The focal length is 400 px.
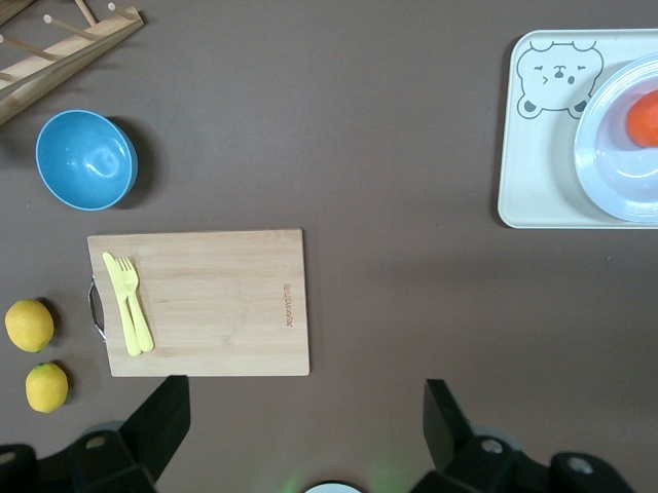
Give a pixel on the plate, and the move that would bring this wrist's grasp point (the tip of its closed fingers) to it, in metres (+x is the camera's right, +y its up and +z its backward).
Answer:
(613,165), offset (0.411, 0.184, -0.399)

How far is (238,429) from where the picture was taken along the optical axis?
682 millimetres

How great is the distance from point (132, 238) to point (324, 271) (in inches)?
11.67

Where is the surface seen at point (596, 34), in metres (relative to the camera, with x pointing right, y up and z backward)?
(0.354, 0.290, -0.529)

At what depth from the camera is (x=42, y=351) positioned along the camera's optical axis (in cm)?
66.4

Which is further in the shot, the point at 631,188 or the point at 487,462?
the point at 631,188

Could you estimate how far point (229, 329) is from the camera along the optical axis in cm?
62.9

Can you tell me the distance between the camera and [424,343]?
2.083 ft

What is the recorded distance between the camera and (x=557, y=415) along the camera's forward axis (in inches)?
25.65

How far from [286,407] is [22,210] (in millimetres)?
522

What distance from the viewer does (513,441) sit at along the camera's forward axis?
2.184ft

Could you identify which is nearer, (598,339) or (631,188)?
(631,188)

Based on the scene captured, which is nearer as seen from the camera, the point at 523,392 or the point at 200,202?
the point at 200,202

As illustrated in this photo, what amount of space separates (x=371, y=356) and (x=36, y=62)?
62.3 centimetres

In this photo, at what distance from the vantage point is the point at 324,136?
1.874 ft

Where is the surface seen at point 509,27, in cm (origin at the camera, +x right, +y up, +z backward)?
(23.9, 30.2, -53.2)

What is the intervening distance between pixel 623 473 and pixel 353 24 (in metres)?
0.839

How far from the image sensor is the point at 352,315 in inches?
24.79

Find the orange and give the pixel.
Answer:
(646,117)
